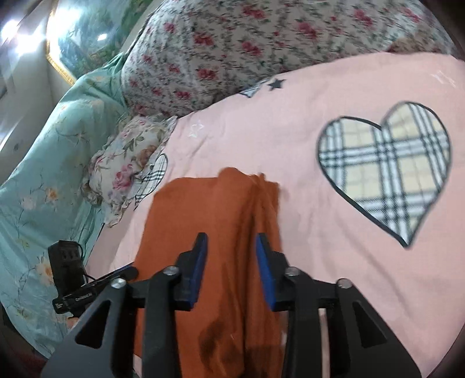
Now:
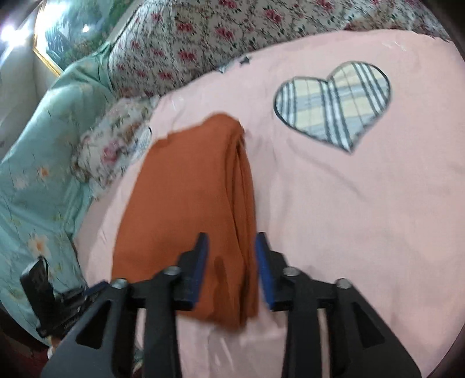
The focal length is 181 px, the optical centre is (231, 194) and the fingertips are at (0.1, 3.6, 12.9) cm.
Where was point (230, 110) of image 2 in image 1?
[261, 153]
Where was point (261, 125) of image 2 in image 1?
[302, 182]
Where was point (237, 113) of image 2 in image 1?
[270, 159]
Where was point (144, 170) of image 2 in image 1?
[157, 212]
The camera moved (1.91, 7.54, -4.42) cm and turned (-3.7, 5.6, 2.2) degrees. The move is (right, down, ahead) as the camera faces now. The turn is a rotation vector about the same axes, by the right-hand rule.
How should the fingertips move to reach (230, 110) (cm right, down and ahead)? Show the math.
In image 1: (261, 153)
Lens distortion: too large to triangulate
Depth by eye ≈ 31.5 cm
Right of the camera ≈ 0.0 cm
Down from the camera ≈ -15.8 cm
From the fingertips = (right, down, depth) - fingertips = (0.0, -15.8, 31.5) - (0.1, 3.6, 12.9) = (-0.1, -19.4, 18.6) cm
If I closed now, would that point be between the fingertips? no
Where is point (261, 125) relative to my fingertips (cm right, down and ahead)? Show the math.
In image 1: (302, 182)
Lens distortion: too large to triangulate
Depth by eye ≈ 25.9 cm
Right of the camera ≈ 4.7 cm
Down from the camera ≈ -10.5 cm
From the fingertips = (right, down, depth) - fingertips = (4.7, -10.5, 25.9) - (0.1, 3.6, 12.9) = (4.6, -14.1, 13.0) cm
If I closed now, would that point be between the fingertips? no
